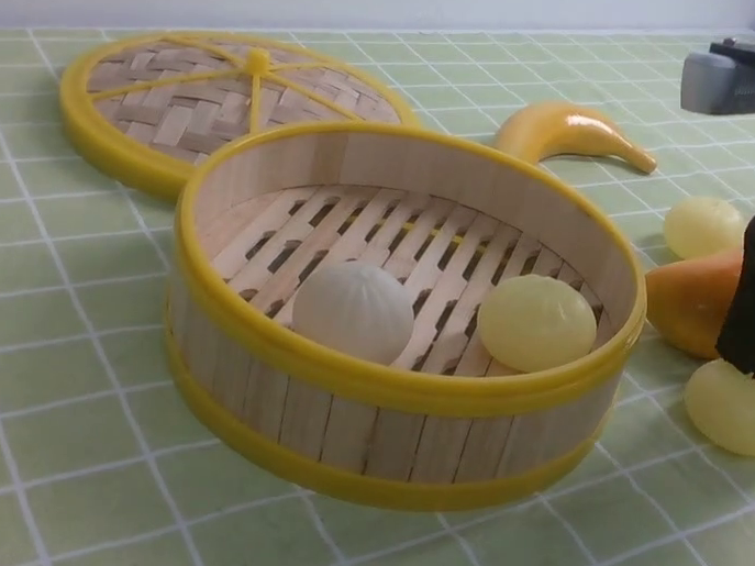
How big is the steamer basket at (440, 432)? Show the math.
True span ~ 19.6 cm
Edges: (170, 280), (628, 356)
Apparent span = sqrt((628 - 170)**2 + (356 - 280)**2) = 464 px
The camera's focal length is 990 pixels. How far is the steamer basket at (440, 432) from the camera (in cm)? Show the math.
Distance = focal length * true span / apparent span = 990 * 19.6 / 464 = 41.8 cm
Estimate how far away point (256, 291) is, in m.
0.445
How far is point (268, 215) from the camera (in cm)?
49.9
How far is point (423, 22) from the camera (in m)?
0.876
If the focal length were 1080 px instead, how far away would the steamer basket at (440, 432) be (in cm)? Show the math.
Distance = focal length * true span / apparent span = 1080 * 19.6 / 464 = 45.6 cm
